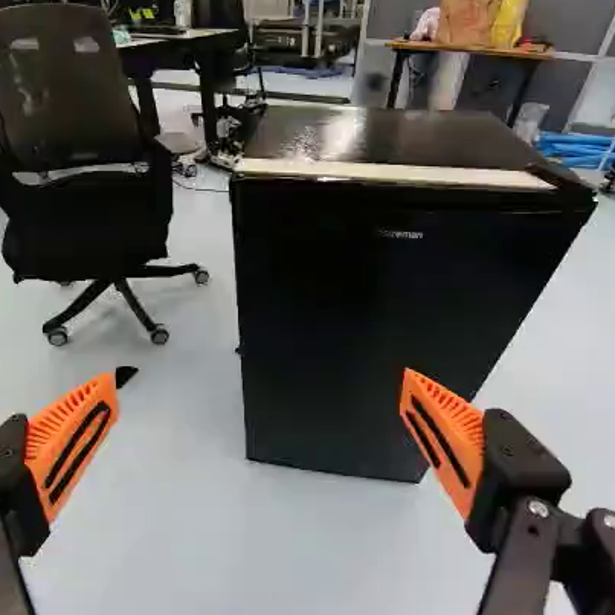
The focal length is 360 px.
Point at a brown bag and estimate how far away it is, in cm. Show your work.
Location: (469, 8)
Opposite edges: (441, 12), (495, 18)
Size in pixels = sqrt((495 - 441)^2 + (18 - 12)^2) = 54 px
Actual size ≈ 32.2 cm
Distance from the camera = focal length * actual size / size in pixels = 360 * 32.2 / 54 = 214.7 cm
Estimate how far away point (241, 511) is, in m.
0.888
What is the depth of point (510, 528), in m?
0.100
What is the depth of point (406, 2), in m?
2.626
